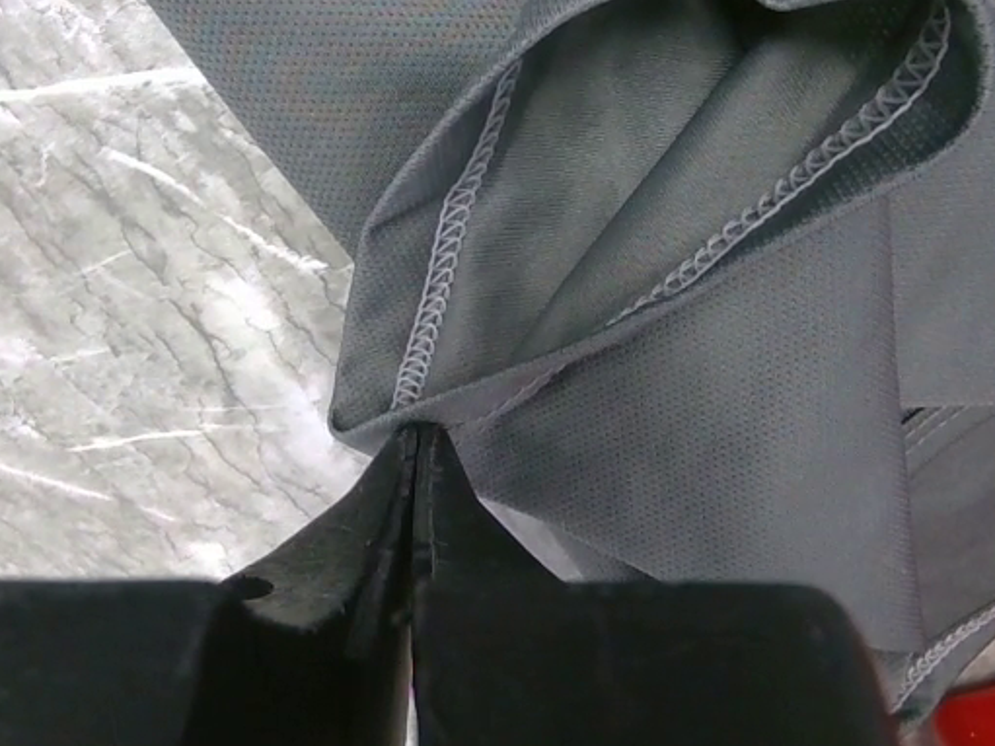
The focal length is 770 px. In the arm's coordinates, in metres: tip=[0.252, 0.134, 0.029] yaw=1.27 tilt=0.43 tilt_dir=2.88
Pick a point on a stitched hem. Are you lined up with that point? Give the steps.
Stitched hem: at (906, 86)
Going straight down, the gripper lands at: (425, 396)
Offset right in the image ≈ 0.074 m
Offset up in the image ≈ 0.067 m
Image right, in the arm's axes = (cos(yaw), sin(yaw)) = (cos(1.27), sin(1.27)) = (0.296, 0.955)
Image up, in the arm's axes = (-sin(yaw), cos(yaw)) = (-0.955, 0.296)
Move = offset right × image right + offset up × image up = 0.074 × (0.296, 0.955) + 0.067 × (-0.955, 0.296) = (-0.042, 0.091) m
Goal = tip + move = (0.252, 0.134) + (-0.042, 0.091) = (0.210, 0.225) m
Length of the move = √((-0.042)² + 0.091²) = 0.100 m
Lined up (within 0.02 m)? 0.100 ≥ 0.02, so no
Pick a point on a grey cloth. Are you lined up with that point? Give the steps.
Grey cloth: at (680, 168)
Going straight down, the gripper lands at: (425, 396)
Offset right in the image ≈ 0.044 m
Offset up in the image ≈ 0.053 m
Image right, in the arm's axes = (cos(yaw), sin(yaw)) = (cos(1.27), sin(1.27)) = (0.296, 0.955)
Image up, in the arm's axes = (-sin(yaw), cos(yaw)) = (-0.955, 0.296)
Move = offset right × image right + offset up × image up = 0.044 × (0.296, 0.955) + 0.053 × (-0.955, 0.296) = (-0.038, 0.058) m
Goal = tip + move = (0.252, 0.134) + (-0.038, 0.058) = (0.214, 0.192) m
Length of the move = √((-0.038)² + 0.058²) = 0.069 m
Lined up (within 0.02 m)? 0.069 ≥ 0.02, so no
